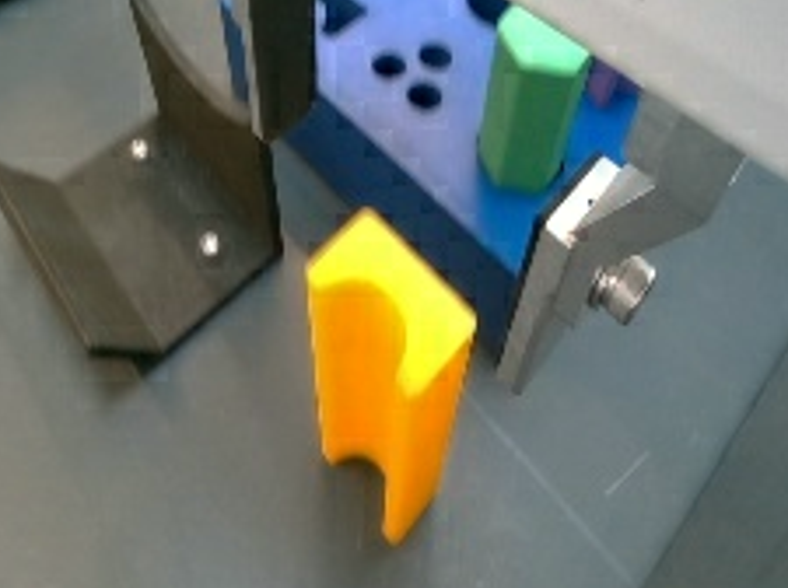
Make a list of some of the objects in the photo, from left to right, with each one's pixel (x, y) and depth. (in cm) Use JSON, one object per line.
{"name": "yellow plastic block", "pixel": [390, 344], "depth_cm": 18.4}
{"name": "green hexagonal block", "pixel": [537, 78], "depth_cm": 21.9}
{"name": "purple block", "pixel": [604, 78], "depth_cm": 27.5}

